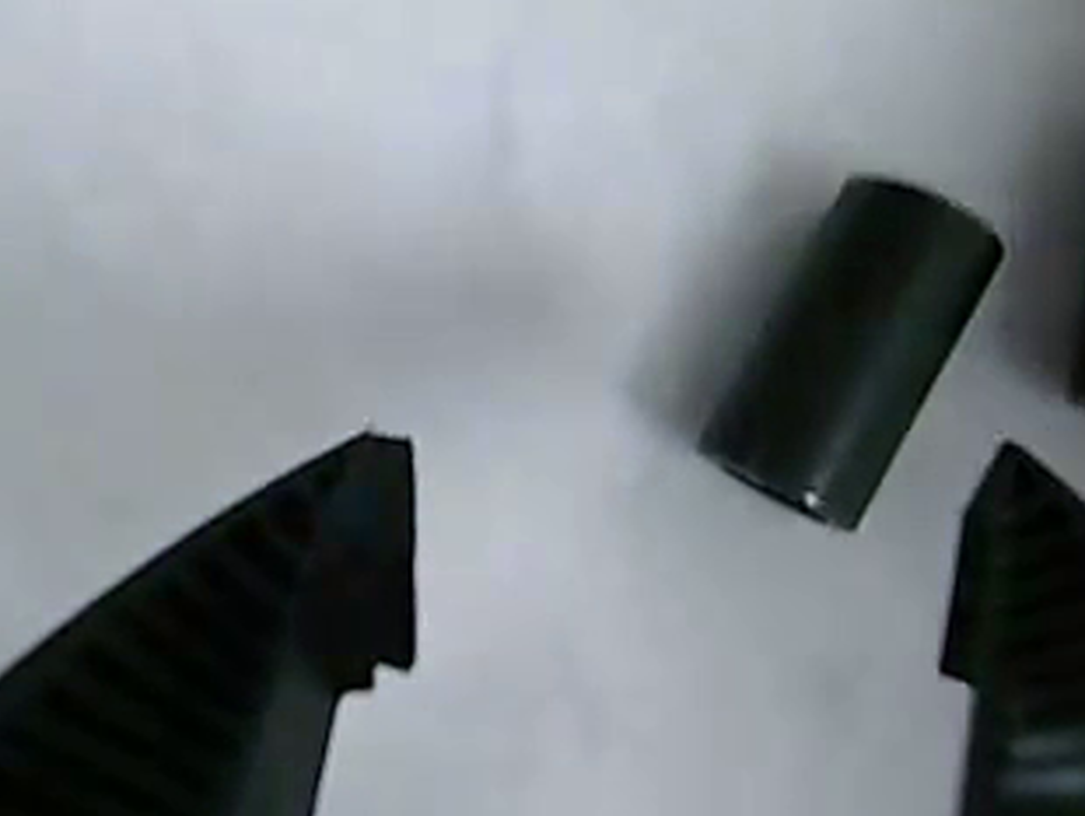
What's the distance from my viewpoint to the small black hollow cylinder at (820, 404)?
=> ~15.0 centimeters
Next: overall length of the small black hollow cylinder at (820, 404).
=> ~3.3 centimeters
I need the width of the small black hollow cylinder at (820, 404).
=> ~1.6 centimeters
